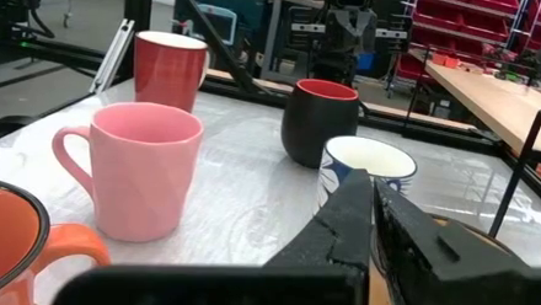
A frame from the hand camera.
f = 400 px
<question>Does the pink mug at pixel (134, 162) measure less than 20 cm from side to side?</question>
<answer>Yes</answer>
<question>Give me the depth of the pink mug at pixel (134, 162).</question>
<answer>Roughly 12 in</answer>
